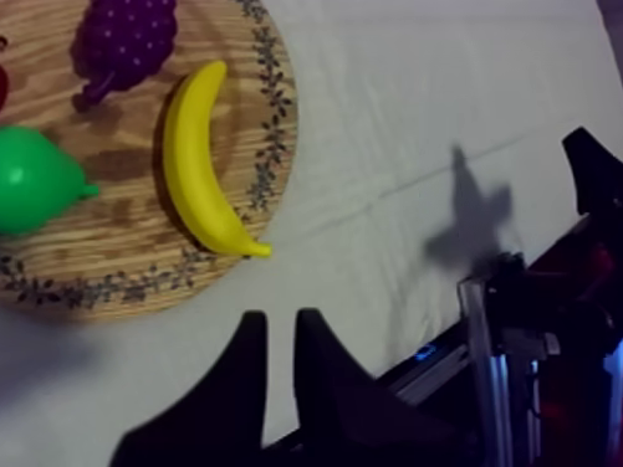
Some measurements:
Input: Please report how much more distance separates the camera from point <507, 49> than from point <420, 303>. Give it in inches. Leave out the unit.
Output: 5.5
Input: what depth is the pear @ <19, 181> at
Give it in inches. Leave out the unit.
Output: 9.9
Input: what depth is point <105, 312> at
Give it in inches. Leave out the unit.
Output: 12.7
